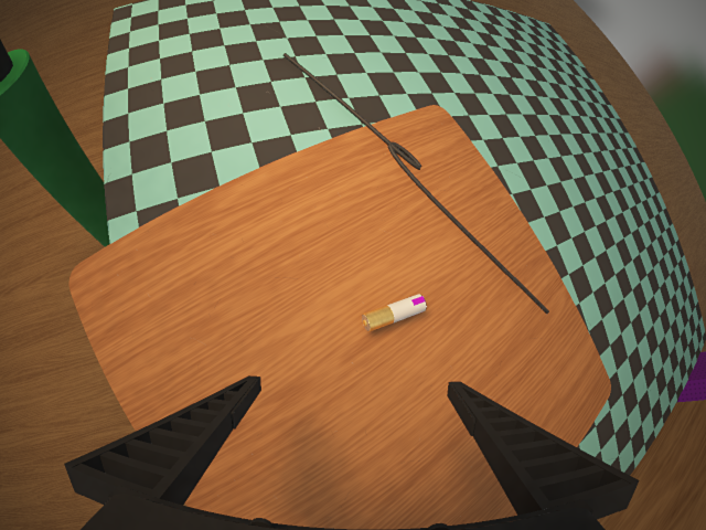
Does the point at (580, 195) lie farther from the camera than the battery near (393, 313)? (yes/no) yes
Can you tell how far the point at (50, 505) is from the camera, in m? 0.503m
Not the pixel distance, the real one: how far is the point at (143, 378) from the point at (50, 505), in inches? 37.3in
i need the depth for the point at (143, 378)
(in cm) 20.0cm
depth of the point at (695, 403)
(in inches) 18.5in
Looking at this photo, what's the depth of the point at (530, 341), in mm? 295mm
